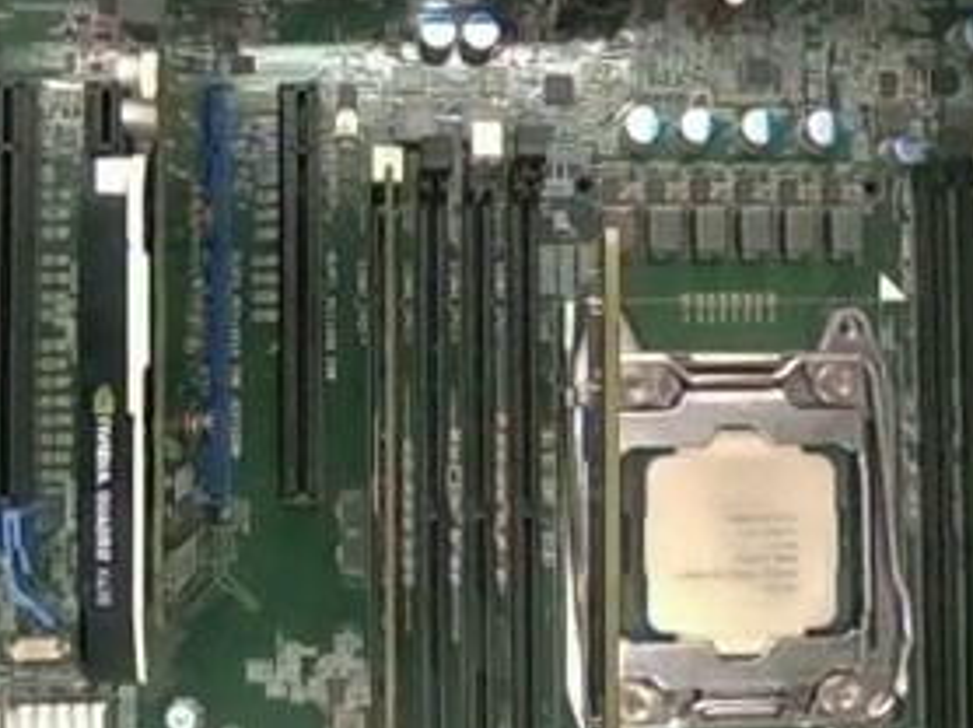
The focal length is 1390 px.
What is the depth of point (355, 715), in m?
0.301
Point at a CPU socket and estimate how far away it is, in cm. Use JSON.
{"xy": [764, 593], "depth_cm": 30.5}
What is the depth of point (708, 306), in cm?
31.3
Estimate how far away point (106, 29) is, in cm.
30.3
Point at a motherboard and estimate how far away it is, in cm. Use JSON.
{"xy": [313, 383], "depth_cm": 30.2}
